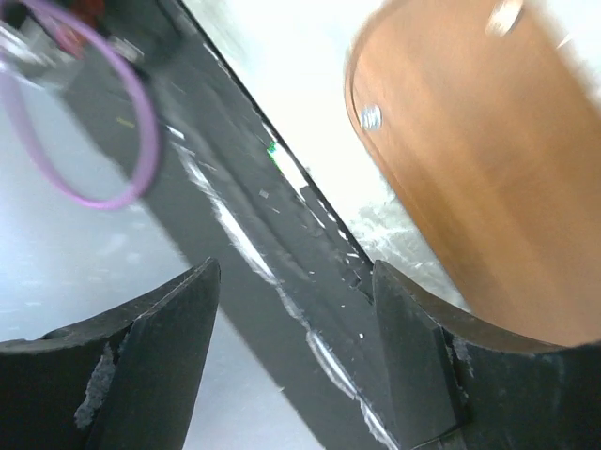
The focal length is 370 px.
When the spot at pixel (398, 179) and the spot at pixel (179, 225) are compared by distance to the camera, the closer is the spot at pixel (398, 179).
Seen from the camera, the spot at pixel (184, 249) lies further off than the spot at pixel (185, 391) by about 6.9 in.
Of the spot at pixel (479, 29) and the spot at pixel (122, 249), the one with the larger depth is the spot at pixel (122, 249).
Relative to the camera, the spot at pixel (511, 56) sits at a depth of 6.9 in.
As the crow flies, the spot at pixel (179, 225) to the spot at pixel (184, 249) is 0.8 in.
